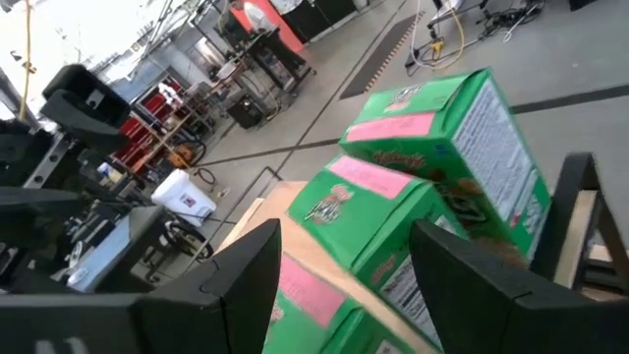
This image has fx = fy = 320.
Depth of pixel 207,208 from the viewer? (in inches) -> roughly 129.5 in
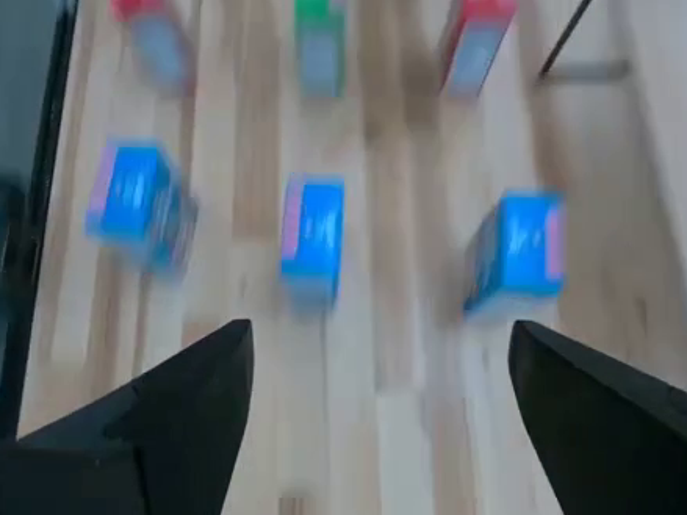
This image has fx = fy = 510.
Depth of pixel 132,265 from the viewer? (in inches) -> roughly 19.3 in
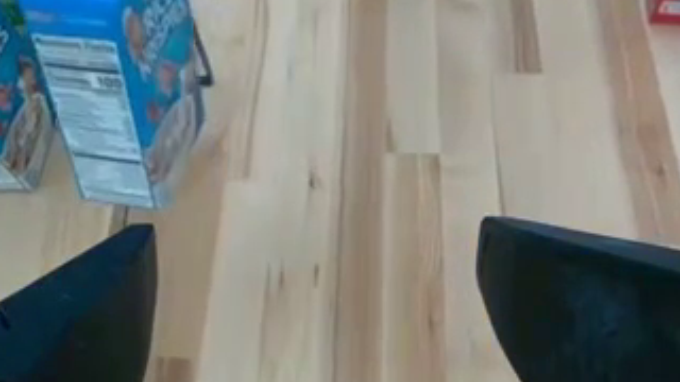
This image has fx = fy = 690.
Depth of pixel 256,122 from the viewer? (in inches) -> roughly 23.5 in
